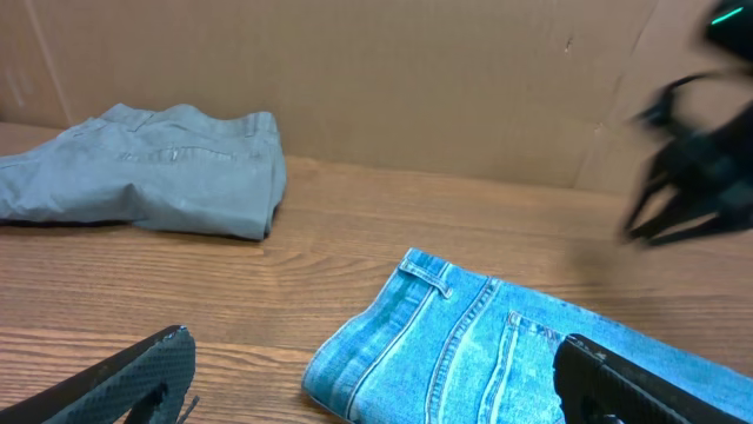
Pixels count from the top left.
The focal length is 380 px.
Sideways, where's the denim at <173, 170> compared to the fingertips (inches)? No need to be exact. -> left by 9 inches
I need the approach-axis distance from the fingertips to the denim at <173, 170>. Give it in inches. No need to be exact. -> approx. 13 inches
